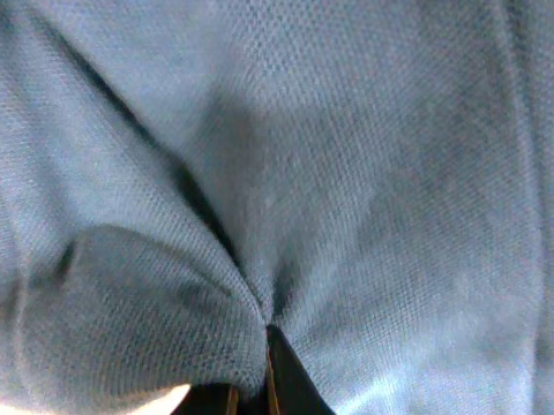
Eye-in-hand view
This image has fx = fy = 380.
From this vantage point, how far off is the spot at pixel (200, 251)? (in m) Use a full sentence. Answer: From the viewpoint of this photo, the spot at pixel (200, 251) is 0.087 meters away.
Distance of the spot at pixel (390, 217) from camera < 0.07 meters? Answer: No.
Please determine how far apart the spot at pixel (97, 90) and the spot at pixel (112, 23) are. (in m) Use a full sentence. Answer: Measured point to point, the spot at pixel (97, 90) and the spot at pixel (112, 23) are 0.015 meters apart.
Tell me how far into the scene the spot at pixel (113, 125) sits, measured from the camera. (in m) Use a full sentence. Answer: By my estimate, the spot at pixel (113, 125) is 0.082 meters from the camera.
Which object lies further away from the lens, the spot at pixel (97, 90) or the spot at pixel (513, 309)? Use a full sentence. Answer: Between the spot at pixel (97, 90) and the spot at pixel (513, 309), the more distant from the lens is the spot at pixel (513, 309).
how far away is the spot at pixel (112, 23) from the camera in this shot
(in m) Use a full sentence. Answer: Seen from the camera, the spot at pixel (112, 23) lies at a depth of 0.076 meters.
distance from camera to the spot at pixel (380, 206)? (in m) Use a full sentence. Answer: In this image, the depth of the spot at pixel (380, 206) is roughly 0.093 meters.
